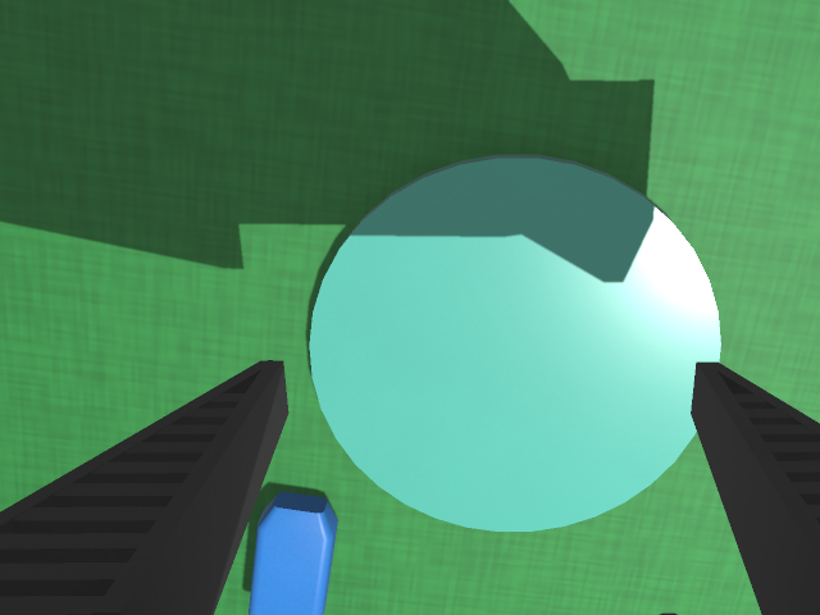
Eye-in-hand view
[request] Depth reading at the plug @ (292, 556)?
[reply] about 20.9 centimeters
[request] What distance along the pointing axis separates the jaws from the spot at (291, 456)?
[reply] about 4.4 centimeters
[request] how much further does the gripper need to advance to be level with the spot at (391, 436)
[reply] about 4.0 centimeters
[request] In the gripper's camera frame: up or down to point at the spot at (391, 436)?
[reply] down
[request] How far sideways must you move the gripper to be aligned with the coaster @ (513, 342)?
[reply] 0.5 centimeters right
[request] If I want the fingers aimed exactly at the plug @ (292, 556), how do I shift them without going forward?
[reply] 5.0 centimeters left and 6.3 centimeters down
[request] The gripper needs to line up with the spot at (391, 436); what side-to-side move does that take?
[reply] 2.5 centimeters left
